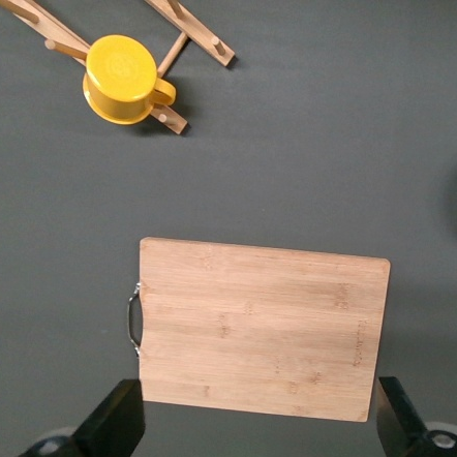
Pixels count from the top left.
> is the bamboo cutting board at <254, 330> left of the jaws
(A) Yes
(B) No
A
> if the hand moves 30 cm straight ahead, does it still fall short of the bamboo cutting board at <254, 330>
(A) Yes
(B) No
A
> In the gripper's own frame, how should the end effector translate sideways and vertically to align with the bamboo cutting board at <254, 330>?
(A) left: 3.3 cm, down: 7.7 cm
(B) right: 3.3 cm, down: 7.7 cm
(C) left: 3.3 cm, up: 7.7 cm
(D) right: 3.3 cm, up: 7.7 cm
A
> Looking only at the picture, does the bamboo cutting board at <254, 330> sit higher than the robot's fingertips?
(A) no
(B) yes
B
